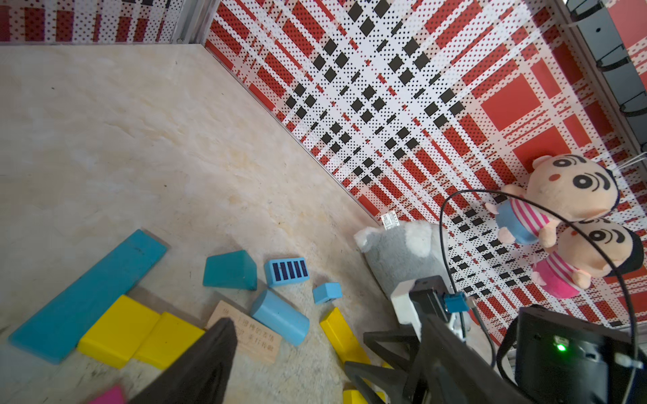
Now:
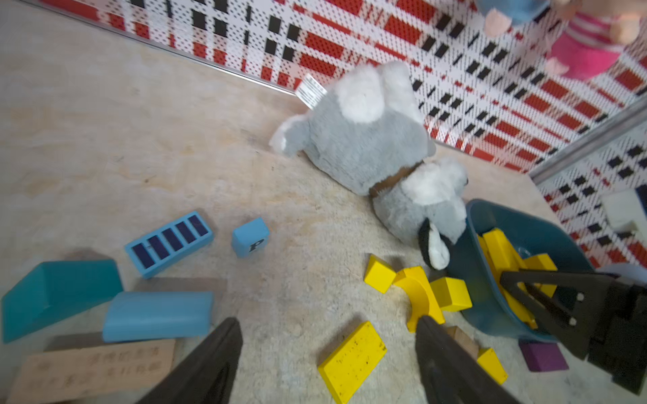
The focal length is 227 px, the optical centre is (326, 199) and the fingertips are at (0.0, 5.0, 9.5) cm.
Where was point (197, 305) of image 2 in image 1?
[302, 321]
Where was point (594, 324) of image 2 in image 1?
out of view
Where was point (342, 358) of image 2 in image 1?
out of view
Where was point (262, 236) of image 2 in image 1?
[338, 297]
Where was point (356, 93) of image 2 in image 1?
[417, 236]
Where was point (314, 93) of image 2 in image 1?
[391, 222]
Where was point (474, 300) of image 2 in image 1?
out of view
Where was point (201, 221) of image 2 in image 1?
[305, 267]
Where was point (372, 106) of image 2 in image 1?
[424, 248]
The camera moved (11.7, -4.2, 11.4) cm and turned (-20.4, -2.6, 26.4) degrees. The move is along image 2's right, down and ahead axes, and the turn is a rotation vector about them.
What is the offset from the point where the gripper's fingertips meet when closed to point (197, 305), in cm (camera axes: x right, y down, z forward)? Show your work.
In image 1: (302, 321)
Lens distortion: small
Corrected for the turn = (302, 321) rotated by (20.4, 2.6, -26.4) degrees = (347, 229)
Disparity in x = 347 - 197 = 150 px
Pixels from centre = 347 - 326 = 21 px
Depth = (focal length * move right - pixels from centre * move ahead) / disparity = (227 * 11.7 - 21 * 11.4) / 150 = (2655.9 - 239.4) / 150 = 2416.5 / 150 = 16.1 cm
Right of the camera: about -9.2 cm
Down from the camera: about 7.0 cm
Offset = (right, down, depth) - fingertips = (-9.2, 7.0, 16.1) - (0.0, 5.0, 9.5) = (-9.2, 2.0, 6.6) cm
Between the fingers? no
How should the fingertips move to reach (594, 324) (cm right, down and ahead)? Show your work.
In image 1: out of view, so can't triangulate
Estimated depth: about 18.2 cm
Right of the camera: about 21.5 cm
Down from the camera: about 9.4 cm
Offset = (right, down, depth) - fingertips = (21.5, 9.4, 18.2) - (0.0, 5.0, 9.5) = (21.5, 4.4, 8.7) cm
Between the fingers? no
